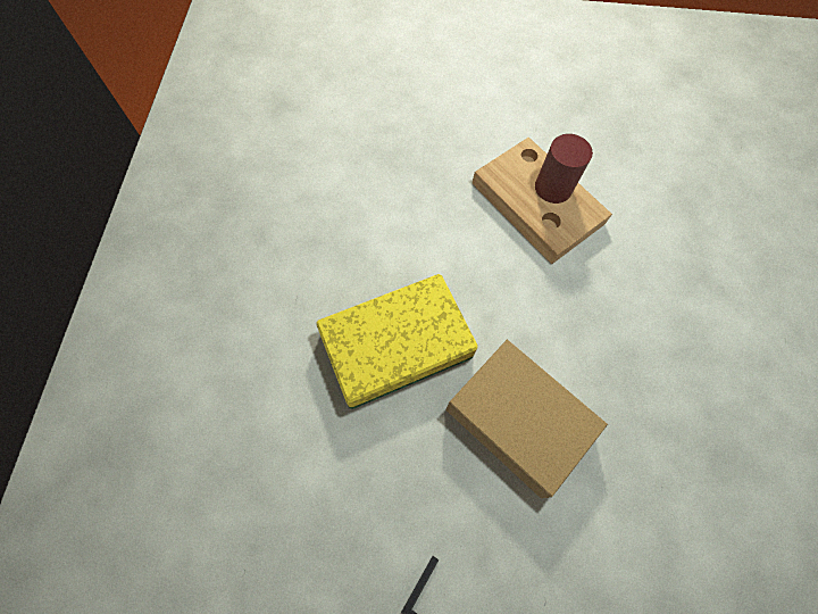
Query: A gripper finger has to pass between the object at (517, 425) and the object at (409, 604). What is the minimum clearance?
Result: 8 cm
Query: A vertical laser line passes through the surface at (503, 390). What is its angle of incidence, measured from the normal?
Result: 0°
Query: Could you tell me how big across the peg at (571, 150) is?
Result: 3 cm
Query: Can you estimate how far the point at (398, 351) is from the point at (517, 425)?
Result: 10 cm
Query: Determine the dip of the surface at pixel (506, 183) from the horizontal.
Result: 0°
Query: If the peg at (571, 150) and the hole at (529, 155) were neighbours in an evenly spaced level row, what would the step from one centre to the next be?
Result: 4 cm
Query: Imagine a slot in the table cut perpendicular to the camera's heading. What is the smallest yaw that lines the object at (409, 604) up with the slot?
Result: 57°
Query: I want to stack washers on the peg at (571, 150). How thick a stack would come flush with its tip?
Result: 5 cm
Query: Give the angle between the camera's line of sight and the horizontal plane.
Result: 67°
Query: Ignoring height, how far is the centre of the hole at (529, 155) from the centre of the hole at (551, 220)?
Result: 7 cm
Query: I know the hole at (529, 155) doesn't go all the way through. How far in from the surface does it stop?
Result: 1 cm
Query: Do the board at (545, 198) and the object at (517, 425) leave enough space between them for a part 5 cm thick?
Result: yes
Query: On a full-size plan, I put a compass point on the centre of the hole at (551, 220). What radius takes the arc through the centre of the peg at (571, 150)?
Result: 4 cm
